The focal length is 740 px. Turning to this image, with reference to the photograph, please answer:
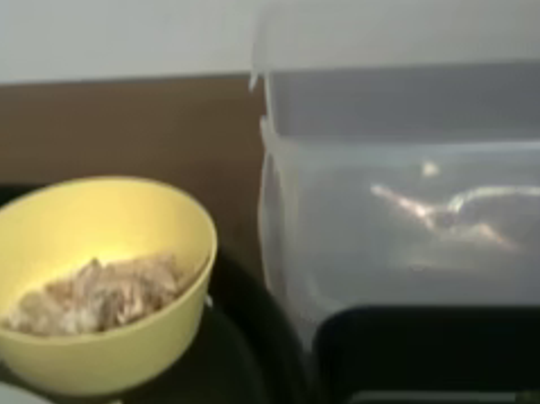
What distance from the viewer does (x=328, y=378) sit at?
1.029 ft

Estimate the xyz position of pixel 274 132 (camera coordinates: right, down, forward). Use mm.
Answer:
(1, -28, 299)

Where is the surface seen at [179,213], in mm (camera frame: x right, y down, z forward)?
(-45, 6, 361)

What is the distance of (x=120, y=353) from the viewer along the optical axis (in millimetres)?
288

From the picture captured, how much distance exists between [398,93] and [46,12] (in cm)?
30.1

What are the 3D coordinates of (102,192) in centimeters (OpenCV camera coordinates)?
(-8.7, -0.5, 37.5)

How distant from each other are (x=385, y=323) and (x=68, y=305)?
0.142m

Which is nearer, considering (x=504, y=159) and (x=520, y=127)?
(x=504, y=159)

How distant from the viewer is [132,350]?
0.290m

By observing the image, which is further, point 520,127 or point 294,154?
point 520,127

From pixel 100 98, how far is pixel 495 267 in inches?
14.24

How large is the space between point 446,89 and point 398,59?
0.037m

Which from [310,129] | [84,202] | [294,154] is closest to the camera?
[294,154]

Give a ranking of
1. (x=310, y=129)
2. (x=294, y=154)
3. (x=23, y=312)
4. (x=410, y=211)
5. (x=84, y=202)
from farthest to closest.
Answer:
(x=310, y=129), (x=84, y=202), (x=23, y=312), (x=410, y=211), (x=294, y=154)

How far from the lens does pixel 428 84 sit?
0.469m

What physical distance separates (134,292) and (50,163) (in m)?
0.200

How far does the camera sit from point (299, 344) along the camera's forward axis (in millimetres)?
318

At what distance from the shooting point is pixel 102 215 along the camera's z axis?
1.235ft

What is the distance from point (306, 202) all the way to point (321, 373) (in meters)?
0.069

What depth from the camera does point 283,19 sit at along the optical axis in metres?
0.434

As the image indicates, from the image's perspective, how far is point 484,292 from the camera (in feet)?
1.112

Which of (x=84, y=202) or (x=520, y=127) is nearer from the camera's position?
(x=84, y=202)

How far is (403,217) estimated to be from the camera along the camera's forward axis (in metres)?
0.310
